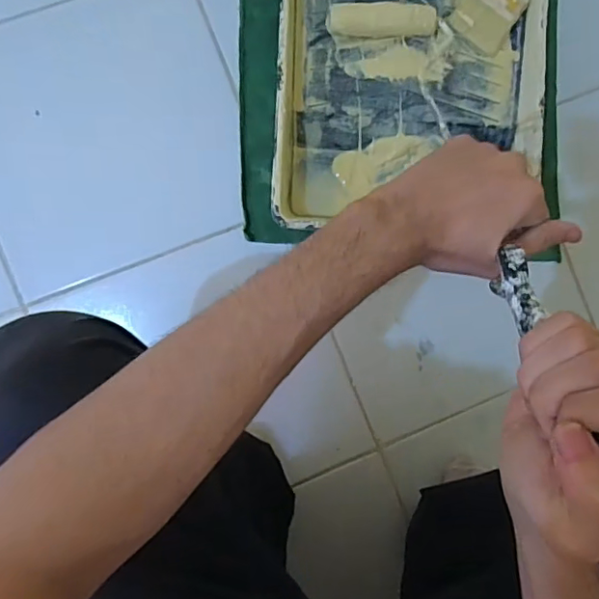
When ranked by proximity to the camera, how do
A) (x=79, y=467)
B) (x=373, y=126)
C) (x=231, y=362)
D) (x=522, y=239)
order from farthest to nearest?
(x=373, y=126) → (x=522, y=239) → (x=231, y=362) → (x=79, y=467)

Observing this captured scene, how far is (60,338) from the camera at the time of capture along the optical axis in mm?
328

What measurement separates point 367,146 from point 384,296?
6.87 inches

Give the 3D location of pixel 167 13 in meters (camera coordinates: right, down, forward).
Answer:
(-0.147, -0.322, 0.617)

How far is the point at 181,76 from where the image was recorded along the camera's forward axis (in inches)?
24.99

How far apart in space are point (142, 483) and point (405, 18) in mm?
520

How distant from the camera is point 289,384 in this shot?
63.8 cm

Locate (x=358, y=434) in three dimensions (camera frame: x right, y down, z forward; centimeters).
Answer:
(7.0, 15.4, 64.0)

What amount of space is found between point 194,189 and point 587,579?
1.772 ft

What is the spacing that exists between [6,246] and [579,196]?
65.6 cm

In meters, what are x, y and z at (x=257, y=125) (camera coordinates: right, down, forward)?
(-0.047, -0.197, 0.619)

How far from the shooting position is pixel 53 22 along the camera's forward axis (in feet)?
1.993

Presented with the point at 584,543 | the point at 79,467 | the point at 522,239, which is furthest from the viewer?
the point at 522,239

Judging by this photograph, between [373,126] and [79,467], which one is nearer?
[79,467]

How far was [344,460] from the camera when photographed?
2.104ft

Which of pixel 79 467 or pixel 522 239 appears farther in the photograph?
pixel 522 239

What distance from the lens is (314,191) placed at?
2.033ft

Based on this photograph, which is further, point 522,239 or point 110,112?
point 110,112

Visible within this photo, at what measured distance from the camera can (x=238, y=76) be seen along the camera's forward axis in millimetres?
614

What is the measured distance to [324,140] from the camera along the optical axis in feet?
2.007

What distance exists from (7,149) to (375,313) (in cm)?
44.1

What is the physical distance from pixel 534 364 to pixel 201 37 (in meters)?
0.544

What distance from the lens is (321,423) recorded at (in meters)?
0.642
